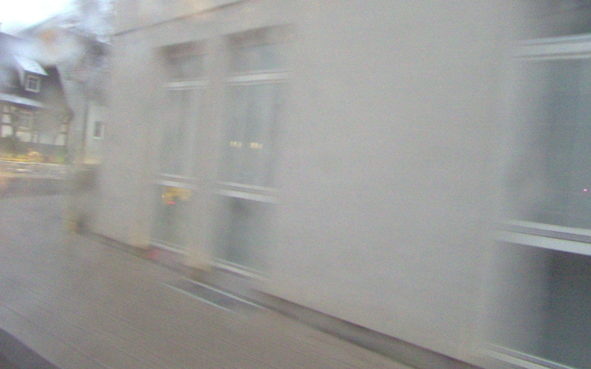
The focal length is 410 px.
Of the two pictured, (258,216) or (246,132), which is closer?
(258,216)

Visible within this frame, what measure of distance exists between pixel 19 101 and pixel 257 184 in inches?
1131

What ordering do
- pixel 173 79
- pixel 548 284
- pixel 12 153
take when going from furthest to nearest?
pixel 12 153 > pixel 173 79 > pixel 548 284

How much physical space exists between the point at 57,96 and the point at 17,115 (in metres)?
3.70

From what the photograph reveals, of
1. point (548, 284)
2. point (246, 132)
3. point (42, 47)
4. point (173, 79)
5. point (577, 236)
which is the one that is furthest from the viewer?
point (42, 47)

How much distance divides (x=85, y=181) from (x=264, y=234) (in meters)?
4.83

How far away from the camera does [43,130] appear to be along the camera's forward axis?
91.5ft

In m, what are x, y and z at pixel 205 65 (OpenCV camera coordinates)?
(-1.08, -1.37, 4.80)

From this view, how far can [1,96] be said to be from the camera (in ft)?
83.6

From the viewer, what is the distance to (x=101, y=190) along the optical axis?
6122mm

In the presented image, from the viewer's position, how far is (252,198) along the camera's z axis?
180 inches

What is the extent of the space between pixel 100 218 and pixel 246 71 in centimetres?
326

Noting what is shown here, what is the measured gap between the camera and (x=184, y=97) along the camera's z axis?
5524 millimetres

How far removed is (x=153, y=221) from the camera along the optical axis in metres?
5.56

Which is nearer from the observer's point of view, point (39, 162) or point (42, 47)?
point (42, 47)

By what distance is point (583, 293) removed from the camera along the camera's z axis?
301 cm

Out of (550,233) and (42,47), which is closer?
(550,233)

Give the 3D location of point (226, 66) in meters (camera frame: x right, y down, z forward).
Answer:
(-0.83, -1.35, 4.78)

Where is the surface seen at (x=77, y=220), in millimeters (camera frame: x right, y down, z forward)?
(-3765, 594, 6811)

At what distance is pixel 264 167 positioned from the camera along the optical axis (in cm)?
475

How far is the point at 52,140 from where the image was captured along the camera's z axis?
28.4m

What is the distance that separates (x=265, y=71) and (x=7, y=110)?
28.6 m

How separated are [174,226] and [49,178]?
548 inches
